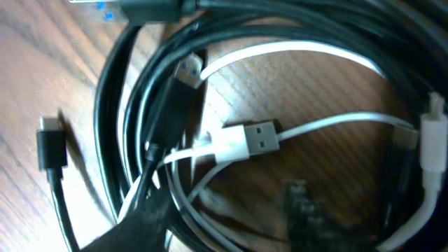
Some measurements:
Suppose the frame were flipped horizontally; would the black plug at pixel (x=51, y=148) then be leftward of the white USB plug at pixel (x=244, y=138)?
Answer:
no
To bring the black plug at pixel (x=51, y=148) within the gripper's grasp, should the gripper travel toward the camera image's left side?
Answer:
yes
